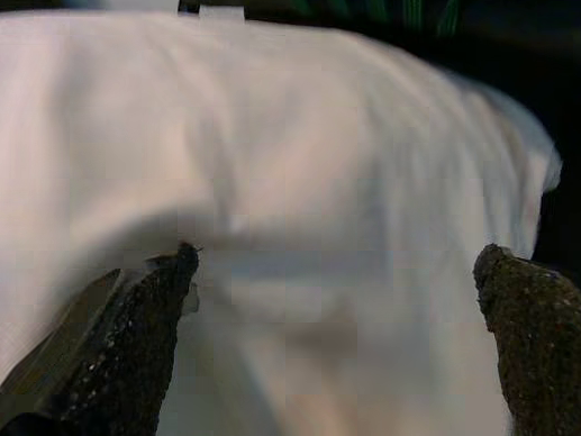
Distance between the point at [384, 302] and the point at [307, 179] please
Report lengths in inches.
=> about 2.0 in
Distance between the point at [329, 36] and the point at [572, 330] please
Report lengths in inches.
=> about 10.0 in
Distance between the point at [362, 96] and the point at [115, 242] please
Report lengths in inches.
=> about 6.3 in
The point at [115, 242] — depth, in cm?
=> about 9.3 cm
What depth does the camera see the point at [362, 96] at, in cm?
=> about 22.1 cm
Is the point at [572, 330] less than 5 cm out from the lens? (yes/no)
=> no
